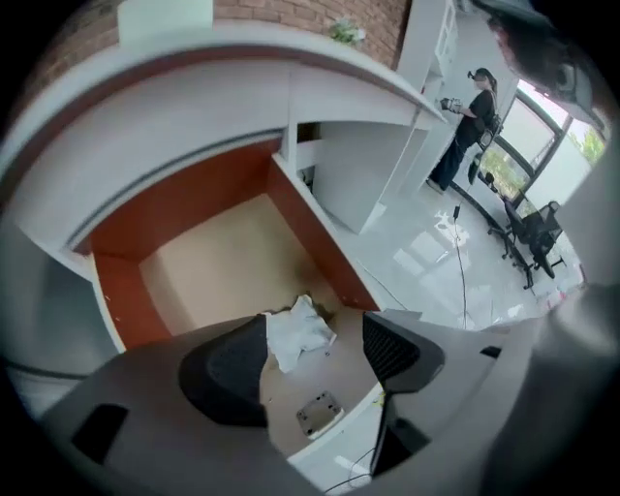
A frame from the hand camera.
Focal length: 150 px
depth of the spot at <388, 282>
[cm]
62.2 centimetres.
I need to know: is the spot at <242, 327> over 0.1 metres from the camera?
No.
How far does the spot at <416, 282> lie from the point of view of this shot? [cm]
62.8 centimetres.
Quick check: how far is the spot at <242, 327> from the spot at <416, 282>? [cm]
80.0 centimetres.
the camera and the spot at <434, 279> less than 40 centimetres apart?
No.
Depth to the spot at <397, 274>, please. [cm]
64.2 centimetres.
